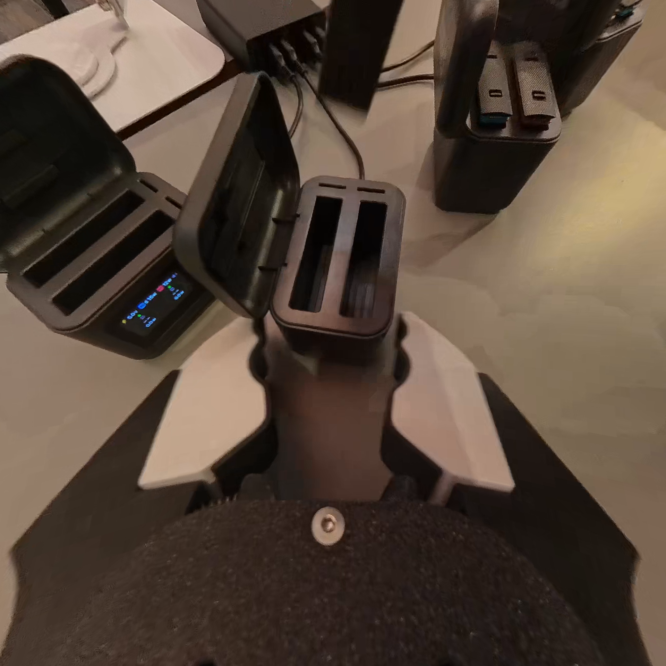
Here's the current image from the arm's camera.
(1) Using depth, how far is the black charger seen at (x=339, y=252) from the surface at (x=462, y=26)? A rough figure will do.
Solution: About 9 cm apart.
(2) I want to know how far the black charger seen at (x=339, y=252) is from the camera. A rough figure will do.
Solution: That's 11 cm.
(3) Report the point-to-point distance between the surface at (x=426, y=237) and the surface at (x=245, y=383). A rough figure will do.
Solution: Around 15 cm, point to point.
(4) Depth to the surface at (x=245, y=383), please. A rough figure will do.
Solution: The camera is 8 cm from the surface at (x=245, y=383).
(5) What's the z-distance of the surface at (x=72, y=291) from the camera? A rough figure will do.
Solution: About 11 cm from the camera.
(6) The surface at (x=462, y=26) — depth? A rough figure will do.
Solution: Maybe 10 cm.
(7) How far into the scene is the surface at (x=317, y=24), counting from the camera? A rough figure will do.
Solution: It's about 22 cm away.
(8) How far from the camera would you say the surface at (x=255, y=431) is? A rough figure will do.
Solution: Estimated at 7 cm.
